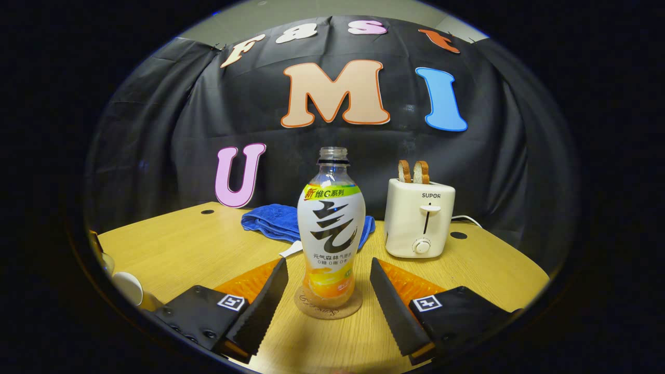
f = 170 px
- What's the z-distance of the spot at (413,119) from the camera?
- 45.9 cm.
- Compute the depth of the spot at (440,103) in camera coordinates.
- Its depth is about 41.3 cm.
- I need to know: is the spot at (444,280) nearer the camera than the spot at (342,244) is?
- No.
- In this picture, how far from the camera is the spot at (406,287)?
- Maybe 9.0 cm.
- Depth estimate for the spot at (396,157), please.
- Estimated at 49.9 cm.
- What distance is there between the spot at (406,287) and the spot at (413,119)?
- Around 54.6 cm, point to point.
